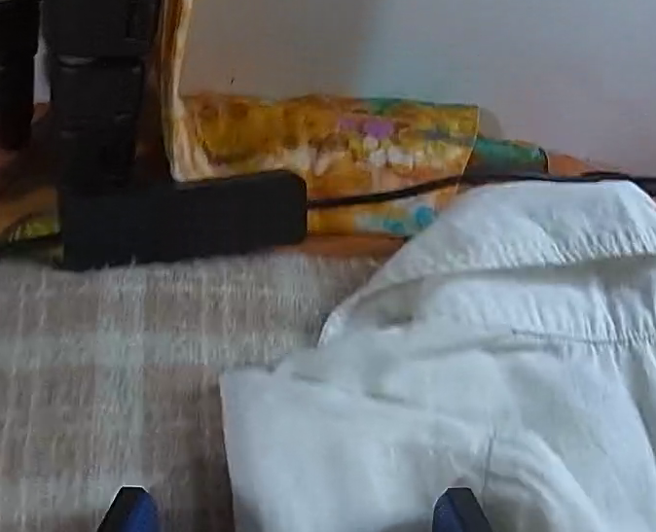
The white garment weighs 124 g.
[request] Roughly how much farther back than the point at (55,478) is the point at (393,170)? Tell me briefly.
[reply] Close to 7.6 centimeters.
[request] i need the depth for the white collared shirt @ (552,438)
Tell me briefly.
[reply] 13.6 centimeters from the camera.
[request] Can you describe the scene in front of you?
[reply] A white garment lies on a beige and grey checked cloth, with the dark tips of your gripper showing at the bottom edge. Behind it are a black object, a dark cable and some colourful patterned material in yellow, orange and teal. A plain pale wall fills the background.
[request] 23 centimeters: is the point at (389,181) farther than that from the camera? (Y/N)
[reply] N.
[request] How far does the point @ (191,219) lie from the point of view of this shot? Tell me briefly.
[reply] The depth is 14.9 centimeters.
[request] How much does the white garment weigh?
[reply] The white garment weighs 124 g.
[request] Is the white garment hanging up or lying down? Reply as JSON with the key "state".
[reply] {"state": "lying down"}
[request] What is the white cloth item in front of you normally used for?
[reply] It is a garment, normally worn as clothing.
